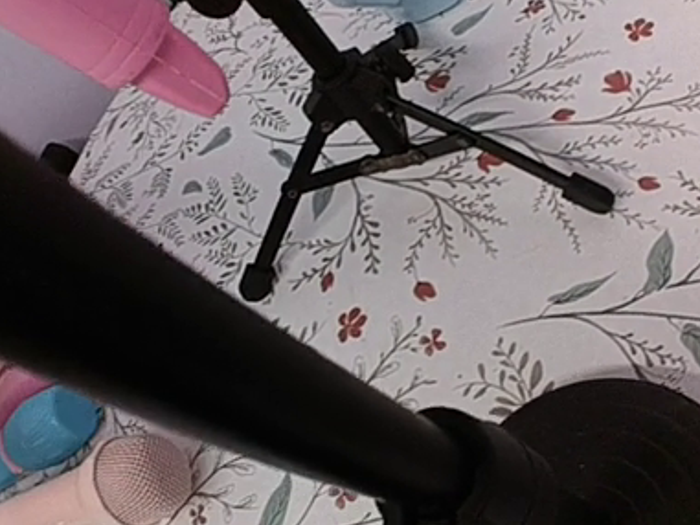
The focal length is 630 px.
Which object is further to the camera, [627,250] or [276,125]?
[276,125]

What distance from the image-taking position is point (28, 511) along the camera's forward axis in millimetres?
320

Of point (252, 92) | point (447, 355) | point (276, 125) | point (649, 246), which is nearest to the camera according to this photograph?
point (649, 246)

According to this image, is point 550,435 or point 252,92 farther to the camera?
point 252,92

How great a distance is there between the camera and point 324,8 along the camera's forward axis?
1.505 feet

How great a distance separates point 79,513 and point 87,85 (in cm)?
50.3

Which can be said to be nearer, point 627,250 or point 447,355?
point 627,250

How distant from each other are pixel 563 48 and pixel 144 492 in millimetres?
307

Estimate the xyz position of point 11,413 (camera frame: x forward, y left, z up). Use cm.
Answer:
(38.3, 23.6, -10.0)

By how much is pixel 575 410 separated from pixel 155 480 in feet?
0.626

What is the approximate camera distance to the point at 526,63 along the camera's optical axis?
0.317 m

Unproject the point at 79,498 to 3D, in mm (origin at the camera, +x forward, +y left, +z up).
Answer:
(283, 140, -116)

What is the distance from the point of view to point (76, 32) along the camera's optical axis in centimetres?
15.7

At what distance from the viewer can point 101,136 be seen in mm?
567

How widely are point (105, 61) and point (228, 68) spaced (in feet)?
1.104

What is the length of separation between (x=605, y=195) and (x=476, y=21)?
16.9cm

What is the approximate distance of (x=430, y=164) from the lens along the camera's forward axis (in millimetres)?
317

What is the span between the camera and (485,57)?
0.335 metres

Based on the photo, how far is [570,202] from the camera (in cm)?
25.4

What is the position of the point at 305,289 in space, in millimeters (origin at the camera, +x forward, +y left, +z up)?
(322, 23, -14)

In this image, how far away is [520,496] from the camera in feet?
0.270

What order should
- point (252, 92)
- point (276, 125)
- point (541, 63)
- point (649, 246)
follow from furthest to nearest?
1. point (252, 92)
2. point (276, 125)
3. point (541, 63)
4. point (649, 246)

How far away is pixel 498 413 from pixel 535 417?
22 mm
